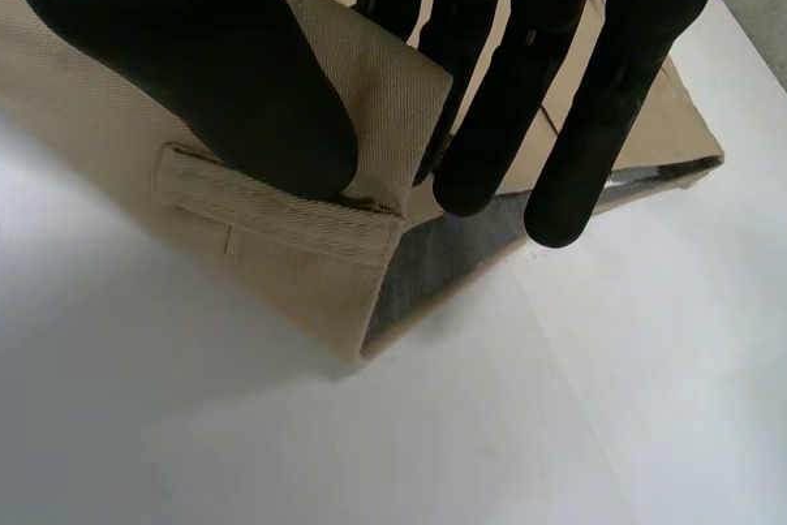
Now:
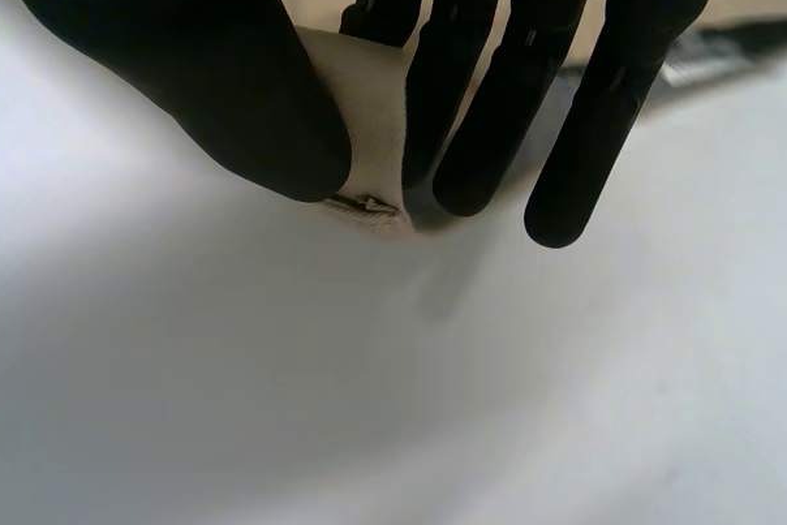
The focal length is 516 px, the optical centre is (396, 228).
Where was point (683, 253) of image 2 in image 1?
[589, 376]
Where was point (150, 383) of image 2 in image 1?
out of view
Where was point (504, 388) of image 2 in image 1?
out of view
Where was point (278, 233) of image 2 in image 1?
[29, 366]
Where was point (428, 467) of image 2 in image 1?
out of view
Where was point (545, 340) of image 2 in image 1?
[422, 506]
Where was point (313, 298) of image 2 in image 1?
[71, 468]
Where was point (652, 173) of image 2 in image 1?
[553, 282]
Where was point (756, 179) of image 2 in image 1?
[659, 288]
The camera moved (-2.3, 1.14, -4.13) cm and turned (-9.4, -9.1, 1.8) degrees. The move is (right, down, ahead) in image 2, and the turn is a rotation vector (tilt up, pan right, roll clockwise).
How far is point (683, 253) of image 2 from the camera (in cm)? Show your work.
Same point in image 1: (589, 376)
Lens distortion: small
Corrected for the turn = (589, 376) rotated by (9.4, 9.1, -1.8) degrees = (684, 288)
Disparity in y = 288 - 253 = 35 px
Pixels from centre = 288 - 228 = 60 px
Depth = (focal length * move down - pixels from centre * move ahead) / disparity = (516 * 1.14 - 60 * (-4.13)) / 35 = (588.24 - (-247.8)) / 35 = 836.04 / 35 = 23.9 cm
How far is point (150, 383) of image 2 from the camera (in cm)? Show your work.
Same point in image 1: out of view, so can't triangulate
Depth: about 14.7 cm
